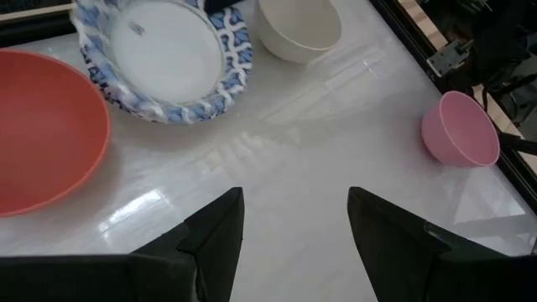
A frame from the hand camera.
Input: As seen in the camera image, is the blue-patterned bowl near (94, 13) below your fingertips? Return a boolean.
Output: false
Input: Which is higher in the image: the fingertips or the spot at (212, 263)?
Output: the fingertips
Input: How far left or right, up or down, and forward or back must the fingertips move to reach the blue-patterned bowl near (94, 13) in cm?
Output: left 19.7 centimetres; up 9.9 centimetres; forward 22.0 centimetres
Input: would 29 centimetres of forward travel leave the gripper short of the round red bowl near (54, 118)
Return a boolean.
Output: false
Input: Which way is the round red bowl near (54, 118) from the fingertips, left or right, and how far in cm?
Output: left 23.9 centimetres
